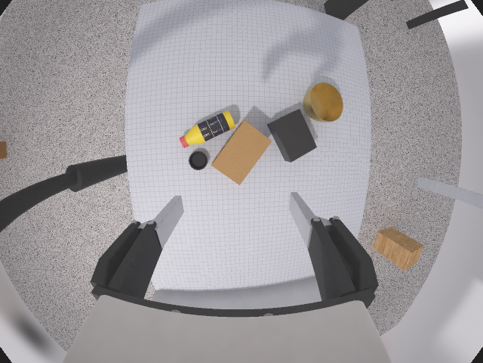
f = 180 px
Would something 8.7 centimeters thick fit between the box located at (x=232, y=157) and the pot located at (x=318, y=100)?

yep

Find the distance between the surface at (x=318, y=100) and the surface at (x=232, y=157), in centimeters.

about 32.8 centimeters

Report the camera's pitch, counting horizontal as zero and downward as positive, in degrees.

about 76°

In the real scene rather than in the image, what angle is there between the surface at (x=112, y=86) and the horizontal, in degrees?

about 0°

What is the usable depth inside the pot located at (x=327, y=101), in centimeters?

about 6.2 centimeters

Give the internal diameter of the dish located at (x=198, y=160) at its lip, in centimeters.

about 4.4 centimeters

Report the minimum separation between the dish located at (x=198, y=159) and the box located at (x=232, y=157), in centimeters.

about 1.2 centimeters

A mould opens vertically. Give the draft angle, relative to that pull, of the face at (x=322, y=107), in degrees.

about 90°

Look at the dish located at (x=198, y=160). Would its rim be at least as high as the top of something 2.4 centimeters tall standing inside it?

nope

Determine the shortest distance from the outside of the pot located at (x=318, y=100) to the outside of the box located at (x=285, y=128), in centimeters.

about 2.7 centimeters

